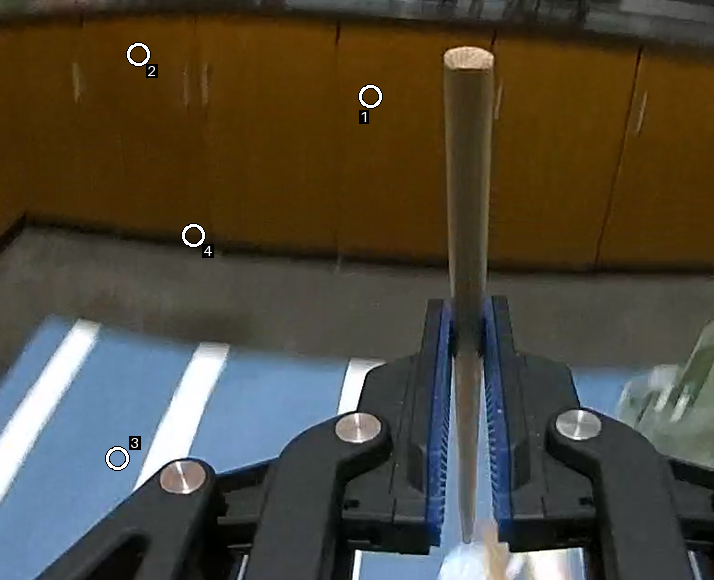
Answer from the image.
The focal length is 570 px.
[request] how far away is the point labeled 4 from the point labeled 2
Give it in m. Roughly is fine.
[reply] 0.5
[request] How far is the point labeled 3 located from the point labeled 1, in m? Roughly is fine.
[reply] 1.1
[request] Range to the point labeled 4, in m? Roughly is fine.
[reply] 1.6
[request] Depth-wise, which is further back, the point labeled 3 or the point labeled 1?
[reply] point labeled 1
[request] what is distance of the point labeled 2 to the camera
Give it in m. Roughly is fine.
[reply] 1.3
